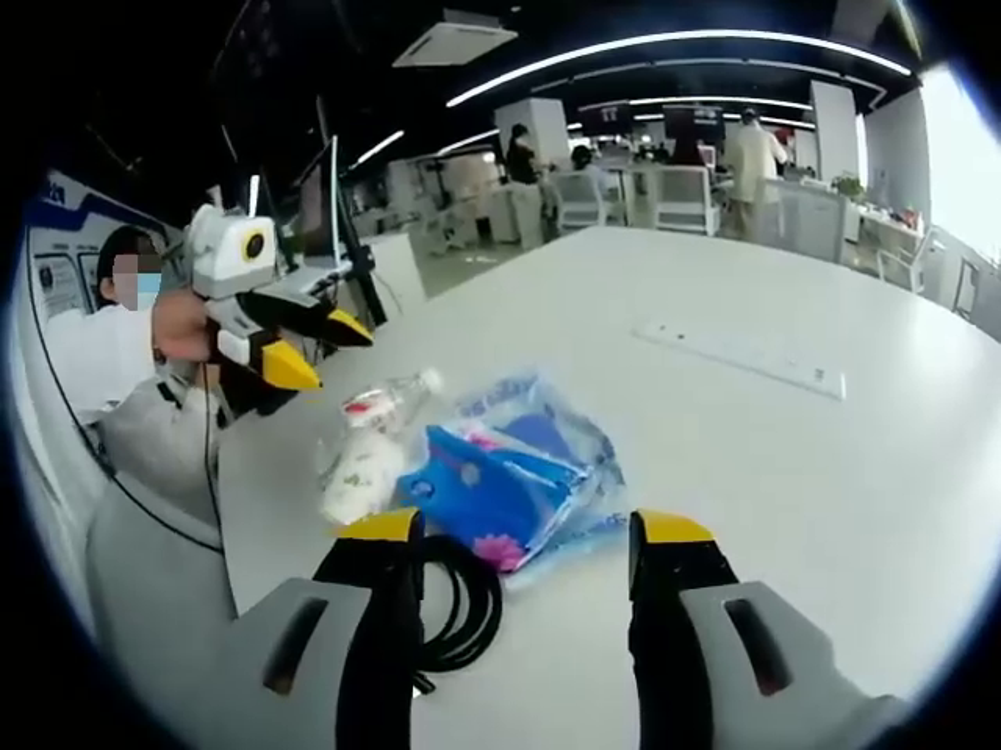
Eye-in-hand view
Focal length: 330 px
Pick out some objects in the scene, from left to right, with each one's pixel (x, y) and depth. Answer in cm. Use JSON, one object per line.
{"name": "computer monitor", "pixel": [318, 233], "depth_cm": 54.7}
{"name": "clear plastic bottle", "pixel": [382, 421], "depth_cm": 31.5}
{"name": "coiled black cable", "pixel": [484, 591], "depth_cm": 18.3}
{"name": "blue plastic package", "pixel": [527, 482], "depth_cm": 21.5}
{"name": "white office chair", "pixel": [581, 203], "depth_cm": 264.2}
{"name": "computer monitor", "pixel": [617, 119], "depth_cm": 254.7}
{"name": "white office chair", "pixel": [679, 196], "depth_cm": 199.6}
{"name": "computer monitor", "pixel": [706, 125], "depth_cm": 210.5}
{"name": "white power strip", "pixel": [745, 353], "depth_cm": 34.2}

